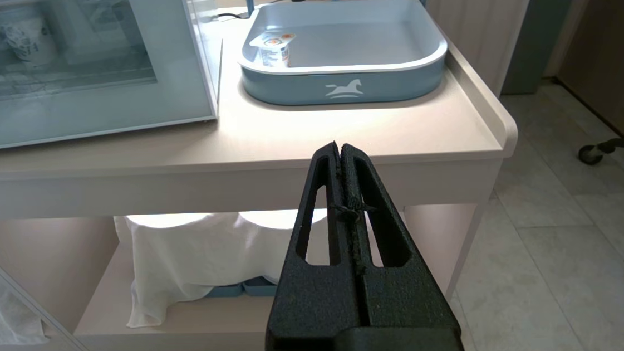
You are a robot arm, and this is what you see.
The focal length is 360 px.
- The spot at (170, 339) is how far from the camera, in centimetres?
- 82.7 cm
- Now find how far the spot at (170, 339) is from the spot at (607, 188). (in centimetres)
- 182.7 cm
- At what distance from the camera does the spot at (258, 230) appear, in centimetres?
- 71.3 cm
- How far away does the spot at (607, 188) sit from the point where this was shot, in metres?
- 1.603 m
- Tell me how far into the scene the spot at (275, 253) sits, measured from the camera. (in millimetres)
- 743 mm
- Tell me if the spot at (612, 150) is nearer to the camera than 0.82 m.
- no
